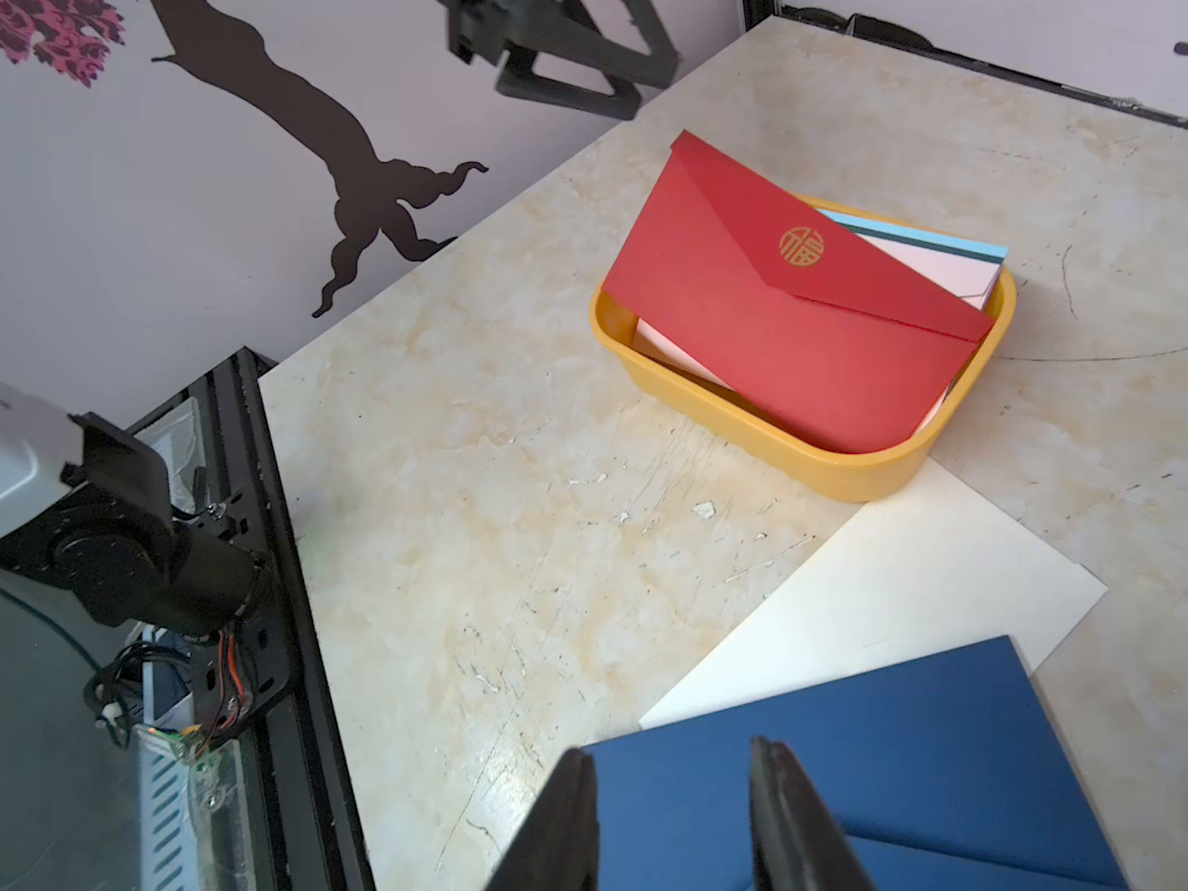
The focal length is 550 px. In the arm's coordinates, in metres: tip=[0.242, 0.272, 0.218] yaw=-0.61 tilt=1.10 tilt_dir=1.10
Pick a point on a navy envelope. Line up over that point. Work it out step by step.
Navy envelope: pixel (928, 747)
Where the gripper would land: (785, 843)
Offset right in the image: about 0.070 m
Offset up in the image: about 0.034 m
Image right, in the arm's axes = (cos(yaw), sin(yaw)) = (cos(-0.61), sin(-0.61)) = (0.820, -0.573)
Image up, in the arm's axes = (-sin(yaw), cos(yaw)) = (0.573, 0.820)
Move = offset right * image right + offset up * image up = 0.070 * (0.820, -0.573) + 0.034 * (0.573, 0.820) = (0.077, -0.012) m
New position = tip + move = (0.242, 0.272) + (0.077, -0.012) = (0.319, 0.260) m
Distance to move = sqrt(0.077^2 + (-0.012)^2) = 0.078 m
Lined up to begin with (within 0.02 m)? 0.078 >= 0.02, so no
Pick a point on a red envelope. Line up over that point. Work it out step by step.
Red envelope: pixel (835, 336)
Where the gripper would land: (785, 843)
Offset right in the image: about 0.060 m
Offset up in the image: about 0.231 m
Image right, in the arm's axes = (cos(yaw), sin(yaw)) = (cos(-0.61), sin(-0.61)) = (0.820, -0.573)
Image up, in the arm's axes = (-sin(yaw), cos(yaw)) = (0.573, 0.820)
Move = offset right * image right + offset up * image up = 0.060 * (0.820, -0.573) + 0.231 * (0.573, 0.820) = (0.182, 0.155) m
New position = tip + move = (0.242, 0.272) + (0.182, 0.155) = (0.424, 0.427) m
Distance to move = sqrt(0.182^2 + 0.155^2) = 0.239 m
Lined up to begin with (within 0.02 m)? 0.239 >= 0.02, so no
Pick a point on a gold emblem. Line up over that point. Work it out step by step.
Gold emblem: pixel (802, 241)
Where the gripper would land: (785, 843)
Offset right in the image: about 0.050 m
Offset up in the image: about 0.283 m
Image right, in the arm's axes = (cos(yaw), sin(yaw)) = (cos(-0.61), sin(-0.61)) = (0.820, -0.573)
Image up, in the arm's axes = (-sin(yaw), cos(yaw)) = (0.573, 0.820)
Move = offset right * image right + offset up * image up = 0.050 * (0.820, -0.573) + 0.283 * (0.573, 0.820) = (0.203, 0.203) m
New position = tip + move = (0.242, 0.272) + (0.203, 0.203) = (0.445, 0.475) m
Distance to move = sqrt(0.203^2 + 0.203^2) = 0.287 m
Lined up to begin with (within 0.02 m)? 0.287 >= 0.02, so no
